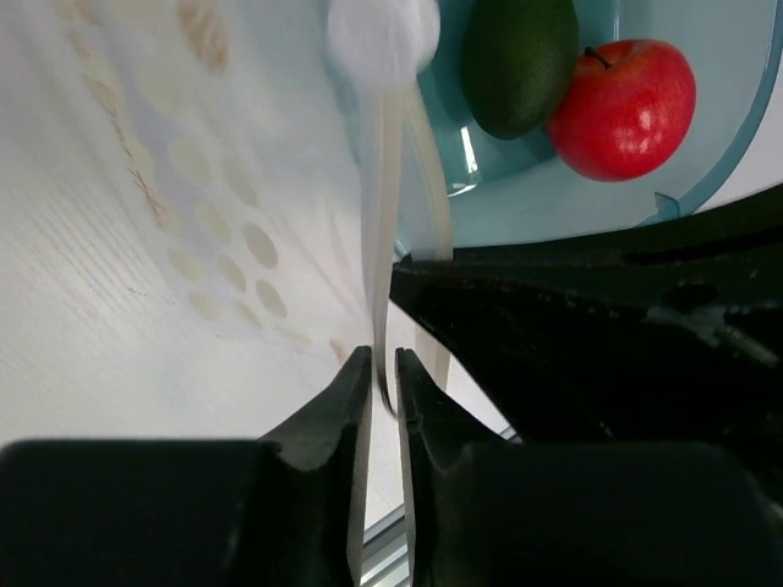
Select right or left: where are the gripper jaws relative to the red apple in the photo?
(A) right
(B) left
(B) left
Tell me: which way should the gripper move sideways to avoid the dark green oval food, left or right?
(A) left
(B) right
(A) left
